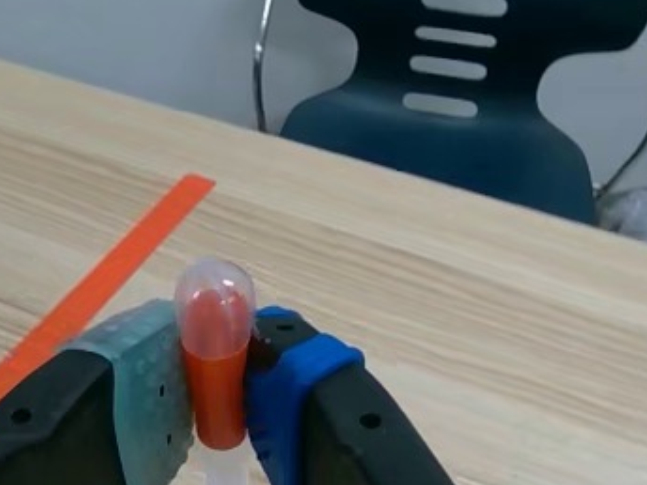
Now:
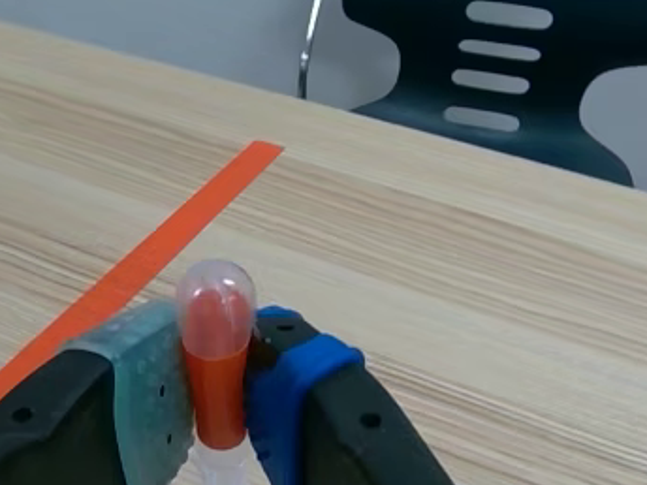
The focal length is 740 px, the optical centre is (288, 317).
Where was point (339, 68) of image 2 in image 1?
[296, 54]
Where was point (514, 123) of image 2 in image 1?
[472, 108]
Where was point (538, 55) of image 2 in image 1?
[494, 41]
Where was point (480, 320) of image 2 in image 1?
[397, 369]
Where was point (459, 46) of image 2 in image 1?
[416, 32]
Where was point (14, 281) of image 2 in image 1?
out of view
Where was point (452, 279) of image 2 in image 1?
[373, 324]
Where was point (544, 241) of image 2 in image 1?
[466, 279]
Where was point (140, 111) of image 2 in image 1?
[73, 145]
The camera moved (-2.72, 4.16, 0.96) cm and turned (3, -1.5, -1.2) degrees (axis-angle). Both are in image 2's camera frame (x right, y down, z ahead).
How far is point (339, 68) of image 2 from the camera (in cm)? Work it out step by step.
In image 1: (296, 54)
Lens distortion: small
Without the rotation = (296, 54) rotated by (-3, 1.5, 1.2) degrees = (320, 97)
Shift in y = 97 − 68 = 29 px
Pixels from centre = 97 − 317 = -220 px
Depth = (focal length × move down − pixels from centre × move ahead) / shift = (740 × 4.16 − (-220) × 0.96) / 29 = (3078.4 − (-211.2)) / 29 = 3289.6 / 29 = 113.4 cm
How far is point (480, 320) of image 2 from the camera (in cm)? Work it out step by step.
In image 1: (397, 369)
Lens distortion: small
Without the rotation = (397, 369) rotated by (-3, 1.5, 1.2) degrees = (416, 411)
Shift in y = 411 − 320 = 91 px
Pixels from centre = 411 − 317 = 94 px
Depth = (focal length × move down − pixels from centre × move ahead) / shift = (740 × 4.16 − 94 × 0.96) / 91 = (3078.4 − 90.24) / 91 = 2988.16 / 91 = 32.8 cm
